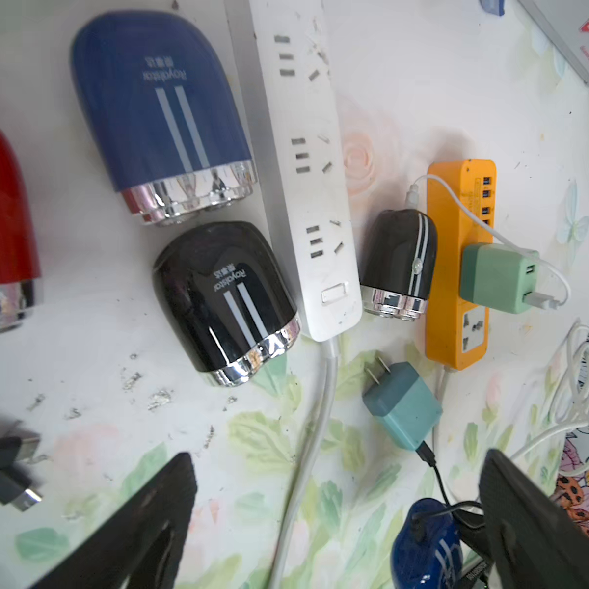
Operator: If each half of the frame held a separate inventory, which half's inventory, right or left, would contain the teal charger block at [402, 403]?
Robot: Right
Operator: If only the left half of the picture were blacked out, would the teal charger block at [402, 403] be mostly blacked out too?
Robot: No
